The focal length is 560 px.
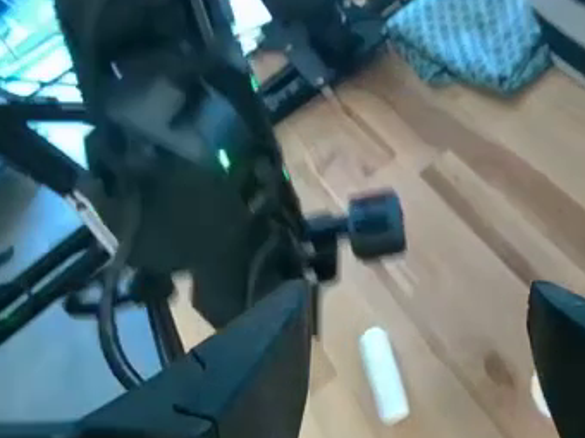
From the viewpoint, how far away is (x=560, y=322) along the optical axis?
85 millimetres

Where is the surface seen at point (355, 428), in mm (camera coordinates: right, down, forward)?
(56, 182, 487)

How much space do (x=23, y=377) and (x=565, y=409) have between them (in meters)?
2.488

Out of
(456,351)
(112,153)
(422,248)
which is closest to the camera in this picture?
(112,153)

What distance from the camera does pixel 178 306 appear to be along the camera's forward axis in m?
0.687

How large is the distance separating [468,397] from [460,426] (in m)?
0.024

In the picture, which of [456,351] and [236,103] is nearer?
[236,103]

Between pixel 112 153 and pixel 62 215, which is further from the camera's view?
pixel 62 215

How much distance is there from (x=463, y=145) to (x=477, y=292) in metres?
0.177

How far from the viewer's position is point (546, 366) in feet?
0.304

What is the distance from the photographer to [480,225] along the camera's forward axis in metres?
0.526

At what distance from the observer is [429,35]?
65.1 centimetres

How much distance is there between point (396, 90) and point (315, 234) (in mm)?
383

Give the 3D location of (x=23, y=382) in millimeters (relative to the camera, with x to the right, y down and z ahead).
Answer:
(-984, 606, 2257)

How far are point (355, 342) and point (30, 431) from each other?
0.510 metres

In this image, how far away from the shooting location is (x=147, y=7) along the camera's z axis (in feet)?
0.954

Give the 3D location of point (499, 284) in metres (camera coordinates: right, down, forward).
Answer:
(0.186, 0.059, 0.484)

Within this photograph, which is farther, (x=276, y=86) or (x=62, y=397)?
(x=62, y=397)

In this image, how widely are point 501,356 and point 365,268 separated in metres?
0.169

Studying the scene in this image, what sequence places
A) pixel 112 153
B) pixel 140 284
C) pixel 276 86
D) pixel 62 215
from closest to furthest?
pixel 112 153
pixel 140 284
pixel 276 86
pixel 62 215

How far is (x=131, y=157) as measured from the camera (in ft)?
0.860

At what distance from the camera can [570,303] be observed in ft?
0.288

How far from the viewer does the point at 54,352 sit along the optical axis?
2.260 meters
